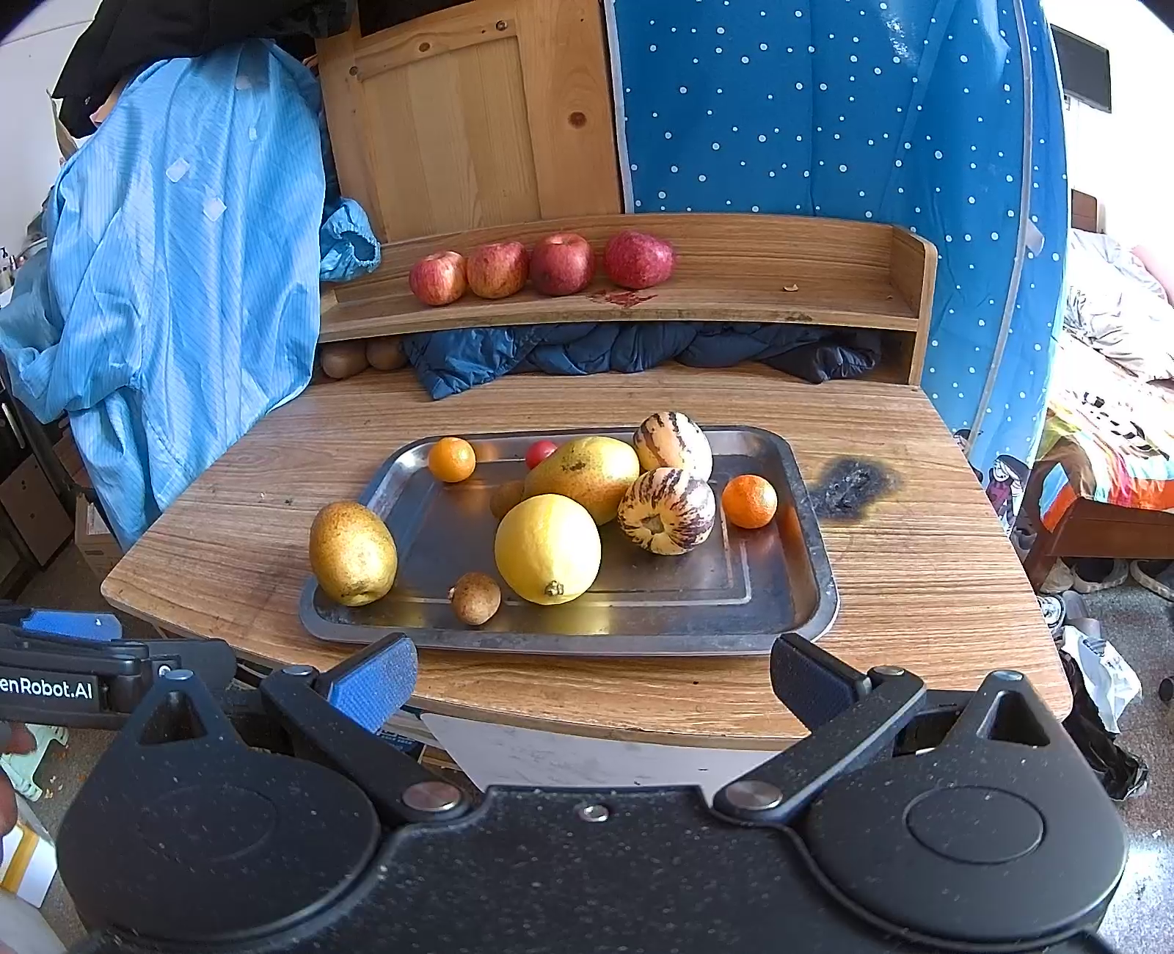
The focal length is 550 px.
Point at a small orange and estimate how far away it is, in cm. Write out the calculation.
Position in the image: (748, 498)
Edges: (749, 475), (749, 528)
Apparent span = 528 - 475 = 53 px
Physical span ≈ 3.3 cm
Depth = focal length · physical span / apparent span = 550 · 3.3 / 53 = 34.2 cm
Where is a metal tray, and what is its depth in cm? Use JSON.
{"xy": [723, 597], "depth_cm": 29.5}
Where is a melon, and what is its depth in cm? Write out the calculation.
Position in the image: (666, 439)
Edges: (634, 436), (710, 449)
Apparent span = √((710 - 634)² + (449 - 436)²) = 77 px
Physical span ≈ 4.9 cm
Depth = focal length · physical span / apparent span = 550 · 4.9 / 77 = 35.0 cm
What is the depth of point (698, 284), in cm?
52.1
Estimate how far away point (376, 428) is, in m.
0.497
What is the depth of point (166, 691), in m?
0.067
